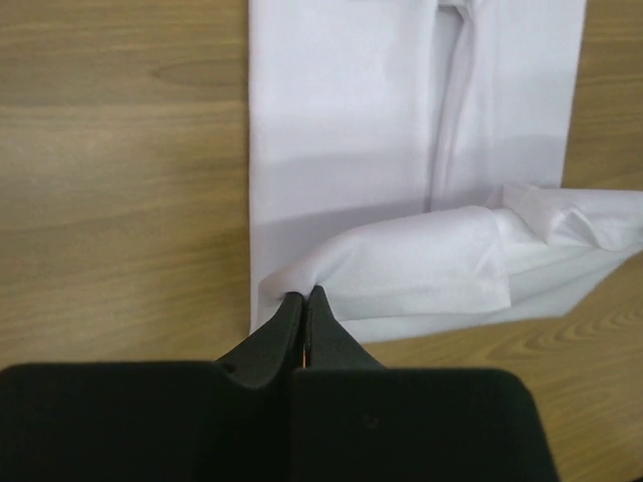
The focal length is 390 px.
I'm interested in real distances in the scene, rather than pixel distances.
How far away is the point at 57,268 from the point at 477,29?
0.896 ft

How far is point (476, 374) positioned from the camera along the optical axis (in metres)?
0.034

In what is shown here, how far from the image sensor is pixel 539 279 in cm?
20.8

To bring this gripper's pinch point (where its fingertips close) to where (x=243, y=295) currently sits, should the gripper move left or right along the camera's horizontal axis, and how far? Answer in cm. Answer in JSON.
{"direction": "left", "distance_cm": 4.2}

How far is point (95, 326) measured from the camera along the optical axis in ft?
0.701

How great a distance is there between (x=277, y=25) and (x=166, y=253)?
5.35 inches

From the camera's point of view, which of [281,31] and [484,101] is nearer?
[281,31]

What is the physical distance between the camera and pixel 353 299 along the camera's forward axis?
0.167m

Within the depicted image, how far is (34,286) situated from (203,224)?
9.0 centimetres

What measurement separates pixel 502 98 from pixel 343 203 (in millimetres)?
126

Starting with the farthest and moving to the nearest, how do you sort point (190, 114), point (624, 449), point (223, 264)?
point (624, 449) > point (223, 264) > point (190, 114)

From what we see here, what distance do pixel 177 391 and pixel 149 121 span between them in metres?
0.200

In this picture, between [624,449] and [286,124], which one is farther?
[624,449]

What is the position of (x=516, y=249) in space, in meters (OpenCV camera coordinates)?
(0.092, 0.002, 0.187)

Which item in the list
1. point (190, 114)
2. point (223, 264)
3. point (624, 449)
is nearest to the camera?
point (190, 114)

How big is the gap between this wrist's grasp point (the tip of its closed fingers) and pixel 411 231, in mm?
57

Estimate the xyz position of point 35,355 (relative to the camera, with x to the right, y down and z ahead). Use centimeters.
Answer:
(-15.4, 5.9, 20.8)

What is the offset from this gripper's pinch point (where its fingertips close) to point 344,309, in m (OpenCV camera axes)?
(0.015, 0.009, 0.019)

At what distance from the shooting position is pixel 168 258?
0.217 m

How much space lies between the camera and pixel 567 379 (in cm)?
33.6

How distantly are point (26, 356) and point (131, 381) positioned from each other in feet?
0.751

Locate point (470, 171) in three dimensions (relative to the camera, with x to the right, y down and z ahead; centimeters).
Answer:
(9.5, -4.8, 25.3)

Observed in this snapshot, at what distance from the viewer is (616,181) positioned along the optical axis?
11.93 inches

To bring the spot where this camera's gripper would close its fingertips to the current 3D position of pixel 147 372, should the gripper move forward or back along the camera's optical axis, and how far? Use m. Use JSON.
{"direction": "back", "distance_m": 0.115}

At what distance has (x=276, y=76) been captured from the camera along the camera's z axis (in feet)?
0.689

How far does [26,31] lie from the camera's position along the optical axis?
178 millimetres

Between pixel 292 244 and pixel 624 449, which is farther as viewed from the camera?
pixel 624 449
